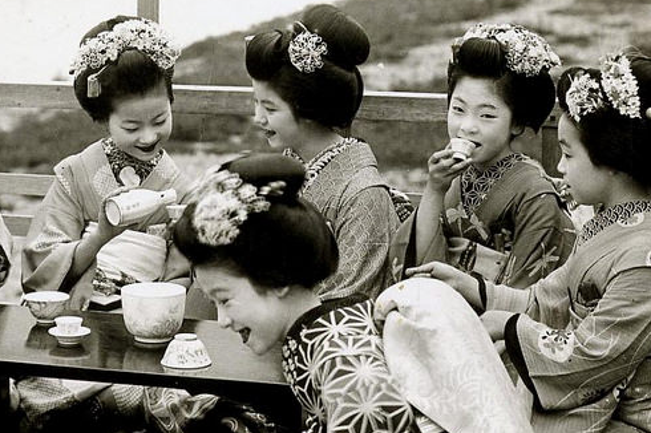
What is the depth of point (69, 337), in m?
4.617
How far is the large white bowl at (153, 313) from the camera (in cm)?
460.9
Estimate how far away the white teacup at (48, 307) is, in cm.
485.5
